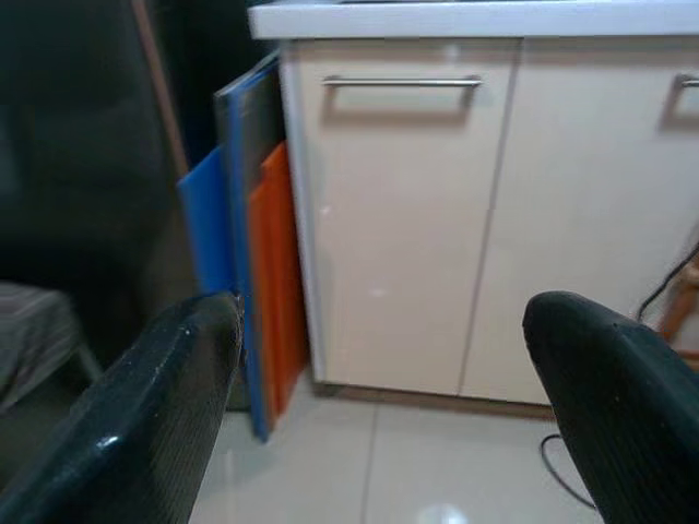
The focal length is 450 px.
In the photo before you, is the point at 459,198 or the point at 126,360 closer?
the point at 126,360

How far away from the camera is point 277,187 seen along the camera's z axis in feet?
2.307

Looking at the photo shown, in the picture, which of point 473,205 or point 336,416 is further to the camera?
point 336,416

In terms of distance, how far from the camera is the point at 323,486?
2.786 ft

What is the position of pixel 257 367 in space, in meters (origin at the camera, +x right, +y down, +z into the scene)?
(-0.179, 0.193, 0.825)

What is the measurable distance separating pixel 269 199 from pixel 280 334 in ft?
0.984

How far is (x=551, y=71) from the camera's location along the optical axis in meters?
0.552

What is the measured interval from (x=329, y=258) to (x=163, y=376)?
0.708 metres

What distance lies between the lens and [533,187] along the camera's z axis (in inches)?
25.23

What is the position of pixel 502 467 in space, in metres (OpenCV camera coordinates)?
(0.286, 0.393, 0.856)

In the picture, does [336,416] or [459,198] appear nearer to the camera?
[459,198]

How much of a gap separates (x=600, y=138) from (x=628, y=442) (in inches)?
24.64

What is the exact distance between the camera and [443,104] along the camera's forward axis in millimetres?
591

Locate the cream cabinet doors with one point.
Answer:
(405, 219)

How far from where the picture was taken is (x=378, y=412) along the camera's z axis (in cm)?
96.8

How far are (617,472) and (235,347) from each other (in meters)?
0.074

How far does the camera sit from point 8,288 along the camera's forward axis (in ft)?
2.462

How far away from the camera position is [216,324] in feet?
0.274
